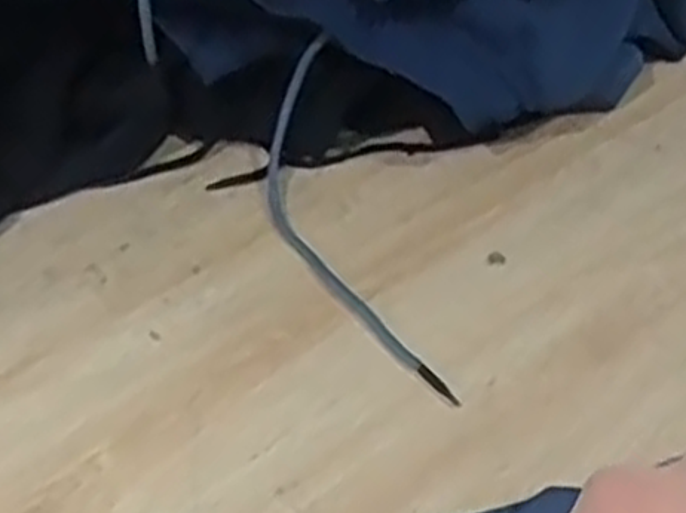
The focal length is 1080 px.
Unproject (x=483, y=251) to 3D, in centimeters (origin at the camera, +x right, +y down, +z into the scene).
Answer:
(7.5, -0.3, 57.0)

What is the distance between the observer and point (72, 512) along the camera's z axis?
478 millimetres

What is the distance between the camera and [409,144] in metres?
0.63

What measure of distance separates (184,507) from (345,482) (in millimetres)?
70

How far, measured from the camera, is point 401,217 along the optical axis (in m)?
0.59

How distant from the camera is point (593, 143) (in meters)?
0.63

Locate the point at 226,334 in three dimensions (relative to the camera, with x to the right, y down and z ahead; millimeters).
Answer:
(-57, 39, 539)

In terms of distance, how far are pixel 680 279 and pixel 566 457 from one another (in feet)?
0.44

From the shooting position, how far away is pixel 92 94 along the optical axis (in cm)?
61.2

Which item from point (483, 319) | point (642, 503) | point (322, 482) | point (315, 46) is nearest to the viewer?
point (642, 503)

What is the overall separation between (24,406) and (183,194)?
0.492 ft

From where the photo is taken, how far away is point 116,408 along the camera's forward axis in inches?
20.12

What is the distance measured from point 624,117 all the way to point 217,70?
0.24 meters

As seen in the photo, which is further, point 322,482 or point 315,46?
point 315,46

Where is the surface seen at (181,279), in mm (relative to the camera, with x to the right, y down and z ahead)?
(-82, 12, 564)

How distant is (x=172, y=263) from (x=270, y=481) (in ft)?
0.47

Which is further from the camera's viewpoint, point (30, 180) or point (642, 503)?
point (30, 180)

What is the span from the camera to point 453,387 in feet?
1.68

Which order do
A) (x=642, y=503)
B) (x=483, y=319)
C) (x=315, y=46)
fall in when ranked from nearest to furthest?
1. (x=642, y=503)
2. (x=483, y=319)
3. (x=315, y=46)

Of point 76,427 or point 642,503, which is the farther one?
point 76,427

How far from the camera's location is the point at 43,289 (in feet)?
1.85

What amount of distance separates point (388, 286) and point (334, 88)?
0.14m

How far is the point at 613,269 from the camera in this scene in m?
0.56
